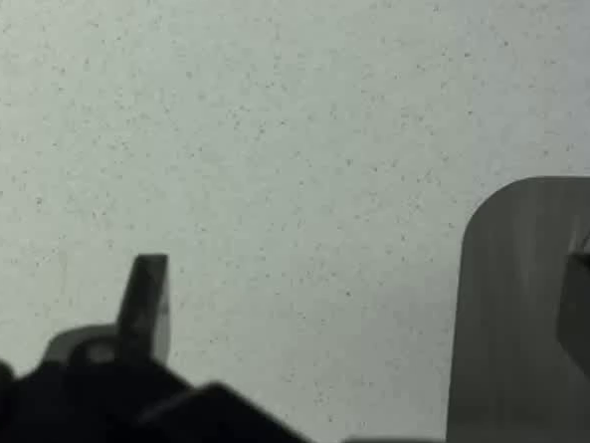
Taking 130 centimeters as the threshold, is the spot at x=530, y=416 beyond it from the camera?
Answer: No.
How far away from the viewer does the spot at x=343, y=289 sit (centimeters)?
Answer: 45.6 centimeters.
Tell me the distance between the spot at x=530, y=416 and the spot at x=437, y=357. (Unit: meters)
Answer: 0.230 meters.
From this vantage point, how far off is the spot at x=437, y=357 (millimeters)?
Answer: 467 millimeters.
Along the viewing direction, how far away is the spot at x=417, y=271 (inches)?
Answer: 17.9 inches.
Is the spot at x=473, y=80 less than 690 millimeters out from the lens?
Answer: Yes.
